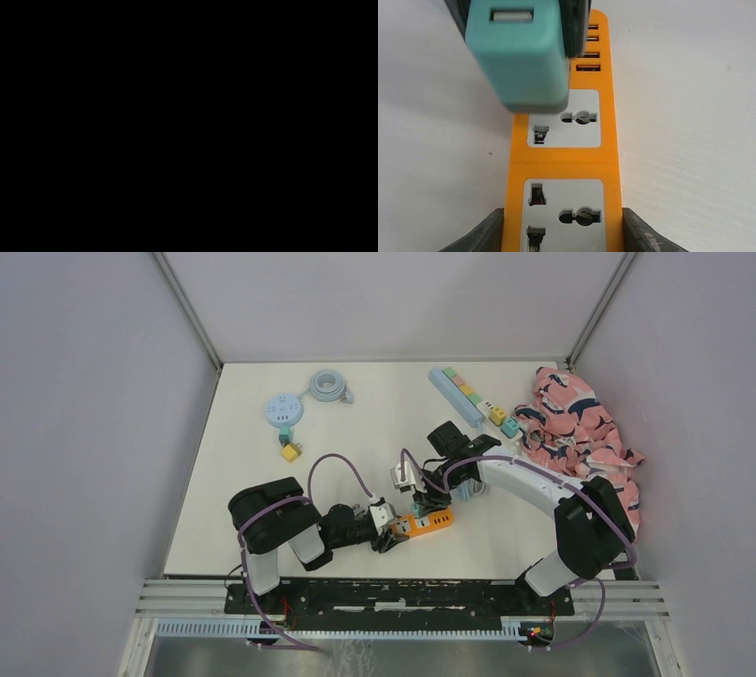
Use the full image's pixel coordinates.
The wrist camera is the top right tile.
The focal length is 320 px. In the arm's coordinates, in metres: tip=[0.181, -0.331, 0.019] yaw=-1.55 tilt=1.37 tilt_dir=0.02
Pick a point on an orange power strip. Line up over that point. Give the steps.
Orange power strip: pixel (561, 165)
Going straight down, the gripper lands at: (564, 215)
Gap right in the image: about -0.001 m
Gap up in the image: about 0.015 m
Image right, in the arm's axes = (cos(yaw), sin(yaw)) = (cos(-1.55), sin(-1.55)) = (0.021, -1.000)
Image up, in the arm's axes = (-sin(yaw), cos(yaw)) = (1.000, 0.021)
Move = gap right * image right + gap up * image up = -0.001 * (0.021, -1.000) + 0.015 * (1.000, 0.021) = (0.015, 0.001) m
New position = tip + move = (0.181, -0.331) + (0.015, 0.001) = (0.196, -0.330) m
Length of the move = sqrt(0.015^2 + 0.001^2) = 0.015 m
Lined up before moving (within 0.02 m)? 0.015 < 0.02, so yes
